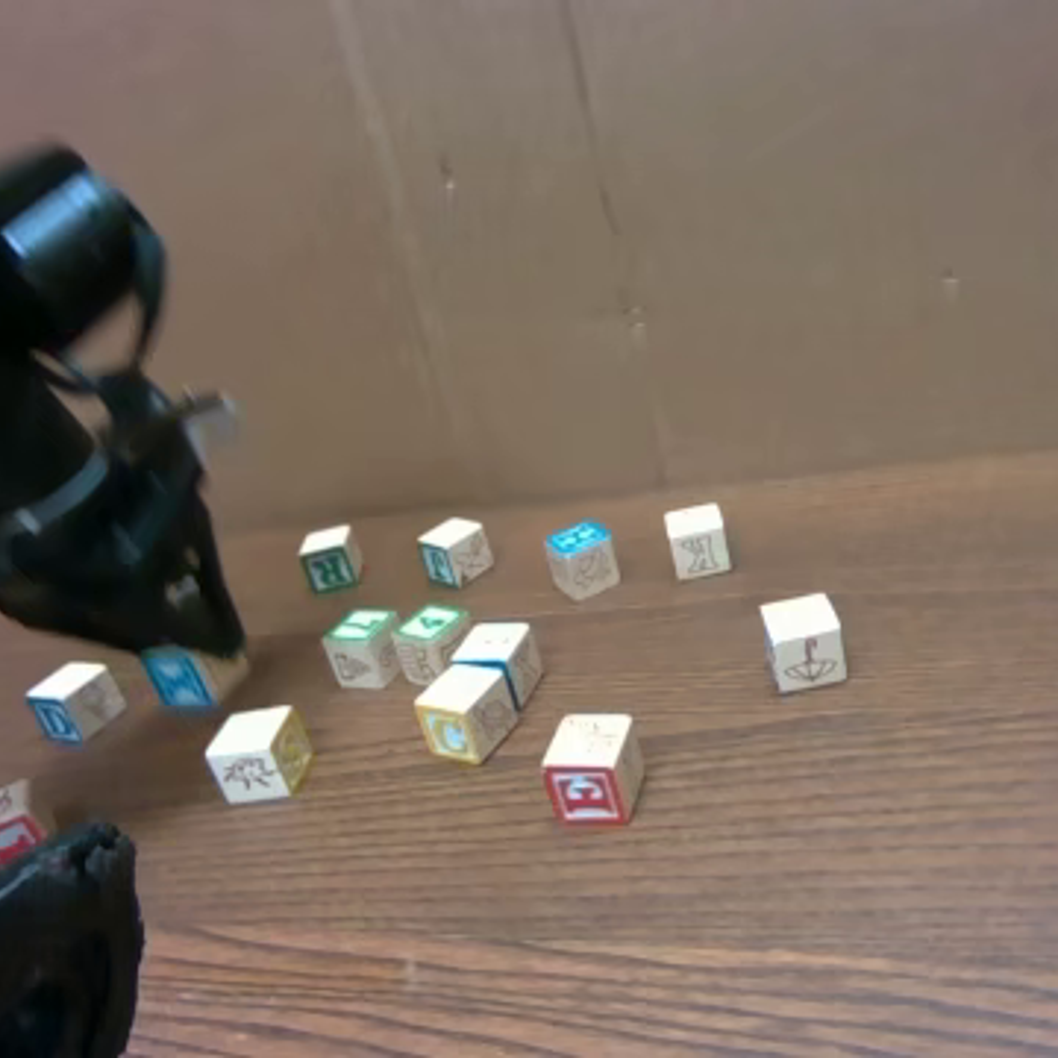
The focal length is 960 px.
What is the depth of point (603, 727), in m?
0.377
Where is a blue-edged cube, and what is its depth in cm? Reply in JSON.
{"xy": [501, 645], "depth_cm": 45.0}
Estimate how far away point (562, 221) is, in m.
0.596
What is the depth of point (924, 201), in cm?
54.3
